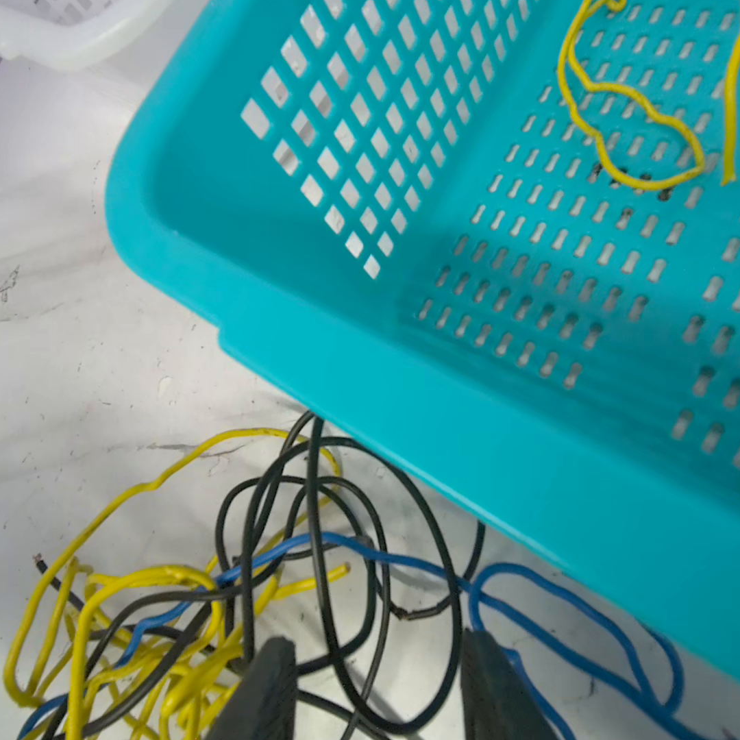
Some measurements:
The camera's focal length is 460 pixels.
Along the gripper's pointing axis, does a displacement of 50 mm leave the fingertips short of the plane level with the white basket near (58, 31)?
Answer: yes
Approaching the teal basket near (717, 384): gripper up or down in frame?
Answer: up
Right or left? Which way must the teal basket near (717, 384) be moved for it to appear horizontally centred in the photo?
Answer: left
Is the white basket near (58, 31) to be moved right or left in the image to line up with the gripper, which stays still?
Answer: right
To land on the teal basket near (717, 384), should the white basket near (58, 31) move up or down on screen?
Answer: down
